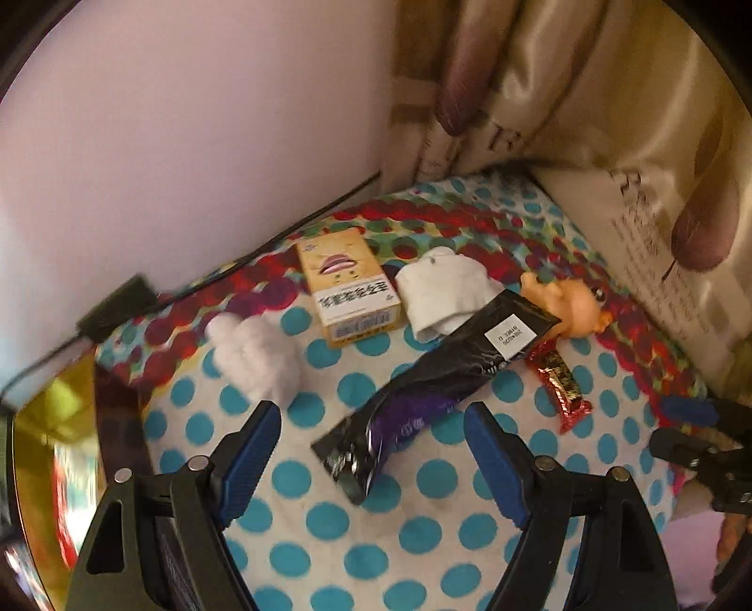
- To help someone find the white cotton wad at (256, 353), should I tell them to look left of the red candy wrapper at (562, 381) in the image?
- yes
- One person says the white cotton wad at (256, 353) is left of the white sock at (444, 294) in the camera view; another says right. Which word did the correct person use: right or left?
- left
